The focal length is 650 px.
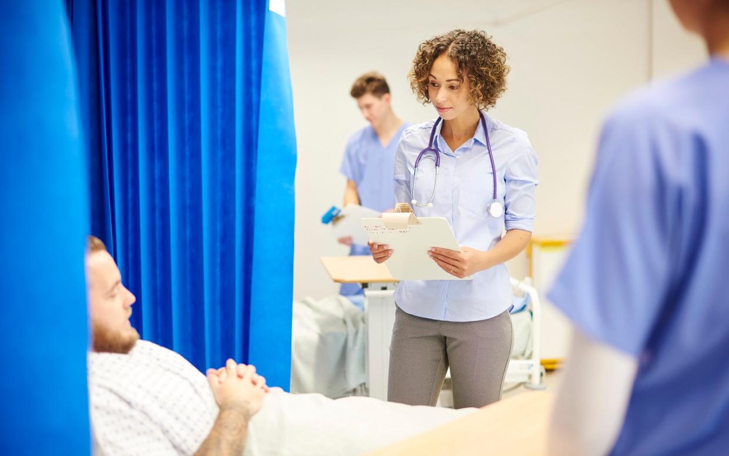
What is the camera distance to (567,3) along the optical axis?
455 cm

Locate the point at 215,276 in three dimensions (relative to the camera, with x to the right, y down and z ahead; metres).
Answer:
(-0.44, 0.14, 1.92)

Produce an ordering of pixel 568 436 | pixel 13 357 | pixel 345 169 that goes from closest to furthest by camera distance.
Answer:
pixel 568 436, pixel 13 357, pixel 345 169

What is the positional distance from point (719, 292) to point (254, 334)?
1487 mm

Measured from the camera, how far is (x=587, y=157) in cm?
473

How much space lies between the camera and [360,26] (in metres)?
4.67

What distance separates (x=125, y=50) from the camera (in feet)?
6.11

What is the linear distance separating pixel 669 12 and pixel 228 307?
12.2 feet

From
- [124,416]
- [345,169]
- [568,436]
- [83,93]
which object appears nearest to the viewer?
[568,436]

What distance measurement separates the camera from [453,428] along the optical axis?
1.30 m

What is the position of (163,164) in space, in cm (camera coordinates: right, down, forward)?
(-58, -18, 188)

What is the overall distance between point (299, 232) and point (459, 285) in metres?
3.03

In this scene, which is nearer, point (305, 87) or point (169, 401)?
point (169, 401)

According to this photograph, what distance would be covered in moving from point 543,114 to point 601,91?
1.42 ft

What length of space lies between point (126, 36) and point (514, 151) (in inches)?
45.9

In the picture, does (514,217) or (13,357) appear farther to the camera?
(514,217)

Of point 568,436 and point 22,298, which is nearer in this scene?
point 568,436

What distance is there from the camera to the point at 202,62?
185 centimetres

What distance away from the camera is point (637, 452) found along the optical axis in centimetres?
65

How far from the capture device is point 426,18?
15.4 feet

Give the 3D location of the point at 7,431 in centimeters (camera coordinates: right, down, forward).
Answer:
(-51, 29, 93)

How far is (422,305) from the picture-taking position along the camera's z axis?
1.88 m

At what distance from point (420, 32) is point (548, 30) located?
0.90 meters
